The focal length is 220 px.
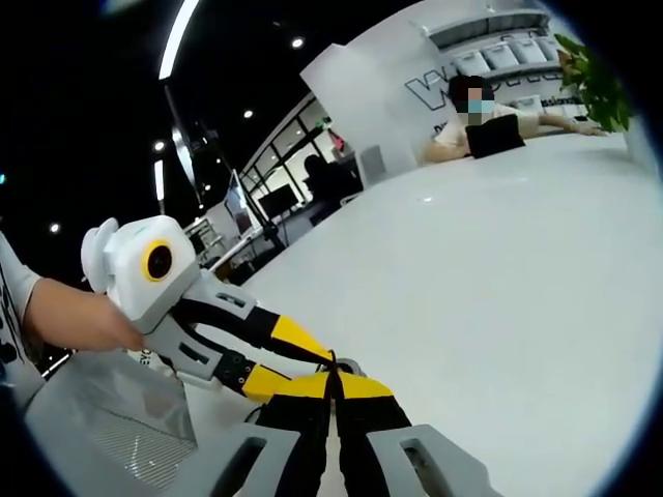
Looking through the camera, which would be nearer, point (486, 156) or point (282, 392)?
point (282, 392)

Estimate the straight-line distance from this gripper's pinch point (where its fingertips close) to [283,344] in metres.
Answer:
0.04

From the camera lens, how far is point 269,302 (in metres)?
0.39

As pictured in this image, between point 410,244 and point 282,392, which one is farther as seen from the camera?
point 410,244

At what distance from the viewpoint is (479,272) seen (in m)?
0.17

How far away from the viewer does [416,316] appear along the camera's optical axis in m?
0.18

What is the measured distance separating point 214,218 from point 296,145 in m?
2.40

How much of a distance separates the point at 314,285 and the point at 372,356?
0.678ft

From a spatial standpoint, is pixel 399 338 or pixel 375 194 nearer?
pixel 399 338

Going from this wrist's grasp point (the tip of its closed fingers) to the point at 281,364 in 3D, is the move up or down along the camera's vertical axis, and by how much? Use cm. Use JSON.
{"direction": "down", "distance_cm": 4.6}

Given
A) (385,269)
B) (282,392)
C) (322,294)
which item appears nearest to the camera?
(282,392)

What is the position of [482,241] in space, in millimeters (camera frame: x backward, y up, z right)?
(-211, 25, 172)

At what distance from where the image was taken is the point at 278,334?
0.472 feet

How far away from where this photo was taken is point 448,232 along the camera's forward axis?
27.5cm

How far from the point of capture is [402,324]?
0.18 meters

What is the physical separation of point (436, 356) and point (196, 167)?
772 millimetres

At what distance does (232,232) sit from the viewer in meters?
4.48

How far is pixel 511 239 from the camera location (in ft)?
0.60

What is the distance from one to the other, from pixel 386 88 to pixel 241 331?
2.55 meters

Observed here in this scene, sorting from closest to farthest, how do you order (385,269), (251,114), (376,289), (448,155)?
(376,289), (385,269), (448,155), (251,114)

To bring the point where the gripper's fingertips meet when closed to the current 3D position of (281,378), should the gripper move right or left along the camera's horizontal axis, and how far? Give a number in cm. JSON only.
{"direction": "left", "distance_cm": 3.6}

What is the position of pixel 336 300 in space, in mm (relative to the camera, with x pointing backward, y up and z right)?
(-276, -48, 3)

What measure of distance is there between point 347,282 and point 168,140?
2.98 metres

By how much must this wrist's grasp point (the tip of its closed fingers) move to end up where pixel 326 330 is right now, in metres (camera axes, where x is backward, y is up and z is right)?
(-0.101, -0.011, -0.011)

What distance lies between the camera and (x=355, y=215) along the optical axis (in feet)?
2.19

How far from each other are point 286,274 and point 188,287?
34.4 cm

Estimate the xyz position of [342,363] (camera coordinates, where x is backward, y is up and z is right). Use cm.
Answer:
(-14.1, -7.0, 0.6)
